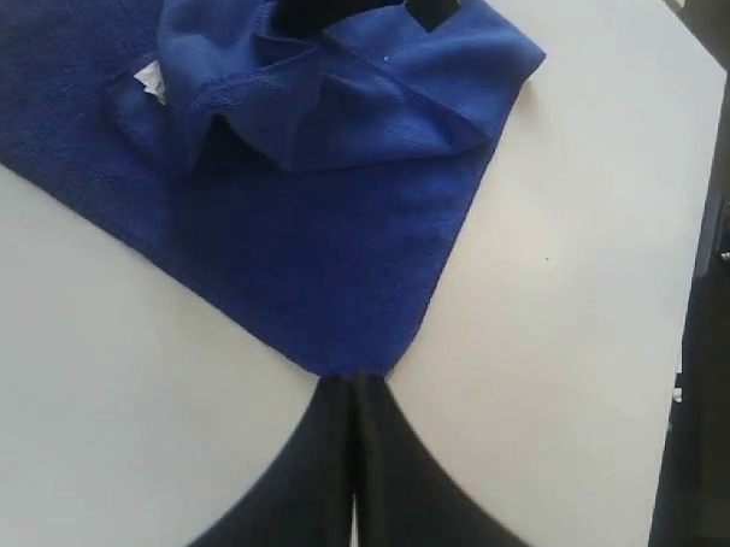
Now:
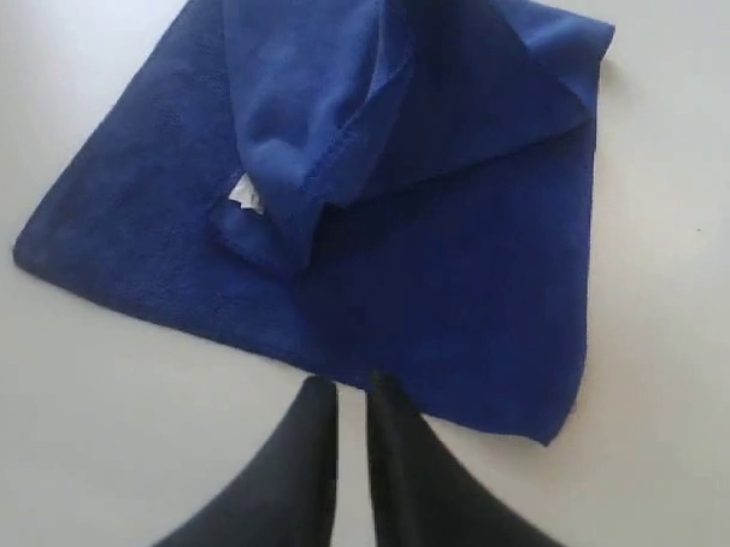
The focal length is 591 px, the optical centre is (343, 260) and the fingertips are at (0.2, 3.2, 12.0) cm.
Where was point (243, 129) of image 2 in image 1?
[169, 13]
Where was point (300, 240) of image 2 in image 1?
[188, 140]
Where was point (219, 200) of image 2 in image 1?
[124, 75]
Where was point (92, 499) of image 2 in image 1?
out of view
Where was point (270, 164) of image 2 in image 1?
[184, 57]
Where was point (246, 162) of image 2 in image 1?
[161, 47]
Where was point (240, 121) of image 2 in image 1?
[168, 3]
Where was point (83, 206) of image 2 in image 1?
out of view
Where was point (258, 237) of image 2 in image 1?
[152, 126]
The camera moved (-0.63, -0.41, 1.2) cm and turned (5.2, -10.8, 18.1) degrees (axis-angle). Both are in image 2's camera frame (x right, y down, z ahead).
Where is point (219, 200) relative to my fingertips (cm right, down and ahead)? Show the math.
In image 1: (124, 75)
Lens distortion: small
With the camera's turn undone = (124, 75) rotated by (-5.2, 10.8, -18.1) degrees = (211, 194)
Disparity in x = 211 − 219 = -8 px, too small to triangulate
Depth by eye ≈ 32.0 cm
Right of the camera = (x − centre x) × depth ÷ focal length = (219 − 343) × 32.0 ÷ 591 = -6.7 cm
Down from the camera = (y − centre y) × depth ÷ focal length = (200 − 260) × 32.0 ÷ 591 = -3.2 cm
From the fingertips = (right, down, depth) − fingertips = (-6.7, -3.2, 32.0) − (0.2, 3.2, 12.0) = (-6.9, -6.4, 20.0) cm
Between the fingers? no
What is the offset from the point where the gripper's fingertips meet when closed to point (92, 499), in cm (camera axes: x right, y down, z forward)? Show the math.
In image 1: out of view, so can't triangulate
Depth by eye ≈ 24.9 cm
Right of the camera ≈ -10.4 cm
Down from the camera ≈ 9.9 cm
From the fingertips = (right, down, depth) − fingertips = (-10.4, 9.9, 24.9) − (0.2, 3.2, 12.0) = (-10.6, 6.7, 12.9) cm
Between the fingers? no
